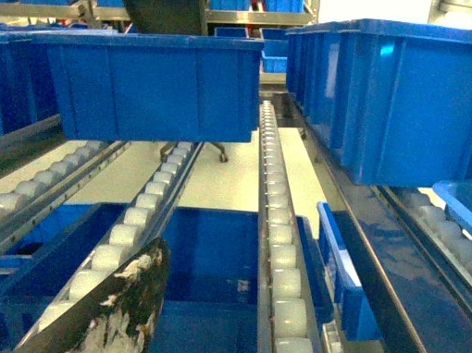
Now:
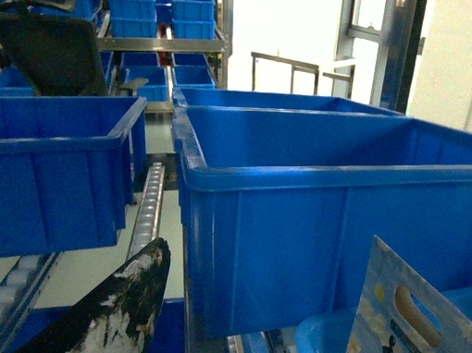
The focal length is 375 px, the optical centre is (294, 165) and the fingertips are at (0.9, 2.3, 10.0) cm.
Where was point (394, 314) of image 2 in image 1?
out of view
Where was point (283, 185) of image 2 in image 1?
[443, 37]
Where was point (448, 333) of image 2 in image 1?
out of view
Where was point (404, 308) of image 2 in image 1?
out of view
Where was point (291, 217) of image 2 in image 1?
[442, 74]
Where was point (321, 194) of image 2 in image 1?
[471, 56]
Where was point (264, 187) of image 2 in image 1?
[426, 37]
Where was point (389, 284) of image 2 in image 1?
out of view
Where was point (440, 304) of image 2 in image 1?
out of view
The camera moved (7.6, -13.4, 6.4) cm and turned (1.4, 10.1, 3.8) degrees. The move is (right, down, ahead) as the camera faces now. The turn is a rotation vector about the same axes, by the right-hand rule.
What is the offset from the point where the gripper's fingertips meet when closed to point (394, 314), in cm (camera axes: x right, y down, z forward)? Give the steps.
In image 1: out of view, so can't triangulate
Depth ≈ 24.9 cm
Right of the camera = (x - centre x) · depth / focal length = (394 - 294) · 24.9 / 375 = 6.6 cm
Down from the camera = (y - centre y) · depth / focal length = (314 - 165) · 24.9 / 375 = 9.9 cm
From the fingertips = (right, down, depth) - fingertips = (6.6, 9.9, 24.9) - (0.9, 2.3, 10.0) = (5.7, 7.6, 14.9) cm
Between the fingers? no
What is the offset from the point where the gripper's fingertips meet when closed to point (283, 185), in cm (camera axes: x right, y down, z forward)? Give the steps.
In image 1: (443, 37)
Lens distortion: small
With the camera's turn undone = (443, 37) rotated by (-1.4, -10.1, -3.8) degrees = (362, 46)
Parallax in y = 46 - 185 = -139 px
Pixels from centre = 46 - 165 = -119 px
Depth = (focal length · move down - pixels from centre · move ahead) / parallax = (375 · (-13.4) - (-119) · 6.4) / (-139) = (-5025 - (-761.6)) / (-139) = -4263.4 / (-139) = 30.7 cm
Right of the camera = (x - centre x) · depth / focal length = (283 - 294) · 30.7 / 375 = -0.9 cm
Down from the camera = (y - centre y) · depth / focal length = (185 - 165) · 30.7 / 375 = 1.6 cm
From the fingertips = (right, down, depth) - fingertips = (-0.9, 1.6, 30.7) - (0.9, 2.3, 10.0) = (-1.8, -0.7, 20.7) cm
Between the fingers? no
